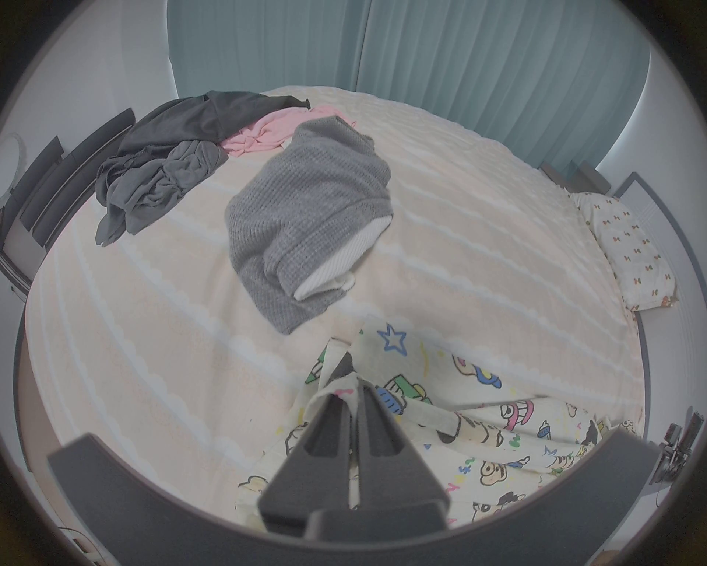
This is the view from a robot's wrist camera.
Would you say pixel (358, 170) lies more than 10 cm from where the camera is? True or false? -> true
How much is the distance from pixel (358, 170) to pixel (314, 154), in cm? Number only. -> 4.6
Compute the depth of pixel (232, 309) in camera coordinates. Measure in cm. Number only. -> 15.1
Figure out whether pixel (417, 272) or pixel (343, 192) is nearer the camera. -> pixel (343, 192)
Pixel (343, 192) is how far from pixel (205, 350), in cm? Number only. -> 17.3
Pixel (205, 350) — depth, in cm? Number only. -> 13.0
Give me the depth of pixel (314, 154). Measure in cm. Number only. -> 13.3
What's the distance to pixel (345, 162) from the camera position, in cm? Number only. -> 15.2
